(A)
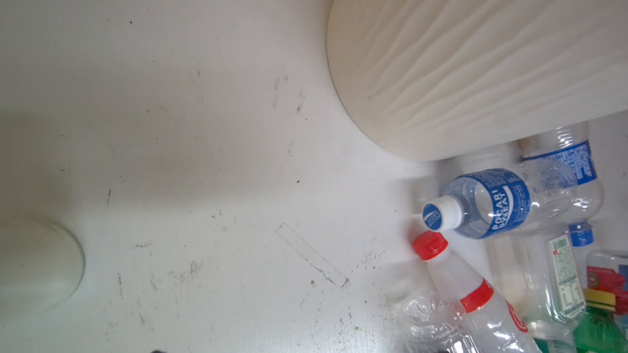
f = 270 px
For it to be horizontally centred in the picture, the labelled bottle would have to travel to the left.
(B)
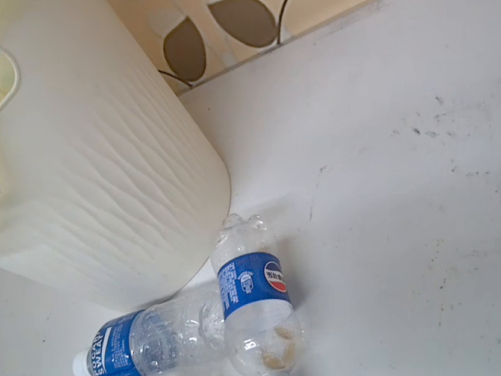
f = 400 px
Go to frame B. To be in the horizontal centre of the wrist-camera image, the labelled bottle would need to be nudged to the right.
